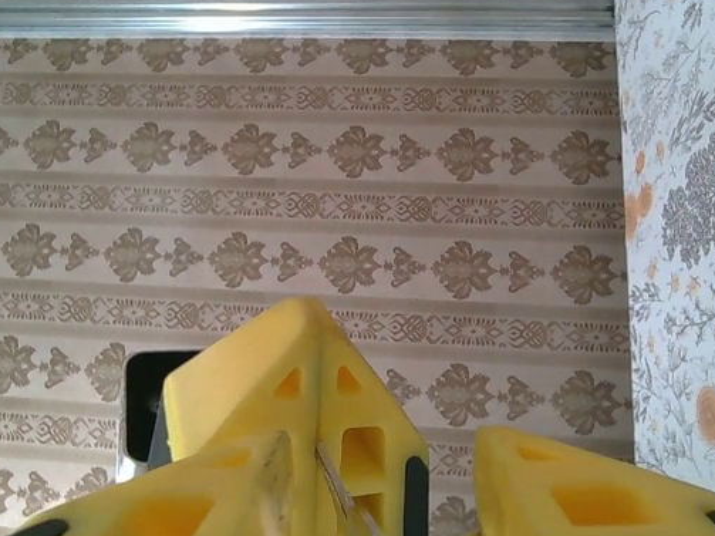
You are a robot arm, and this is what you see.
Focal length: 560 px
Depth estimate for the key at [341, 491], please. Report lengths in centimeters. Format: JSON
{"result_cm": 10.5}
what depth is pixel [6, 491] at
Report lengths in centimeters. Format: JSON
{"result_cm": 66.0}
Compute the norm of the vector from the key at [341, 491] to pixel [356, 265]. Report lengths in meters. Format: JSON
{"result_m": 0.560}
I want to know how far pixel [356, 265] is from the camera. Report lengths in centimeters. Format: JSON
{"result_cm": 66.2}
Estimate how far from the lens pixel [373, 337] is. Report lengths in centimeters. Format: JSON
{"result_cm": 64.6}
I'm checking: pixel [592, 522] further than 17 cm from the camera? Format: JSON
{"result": false}
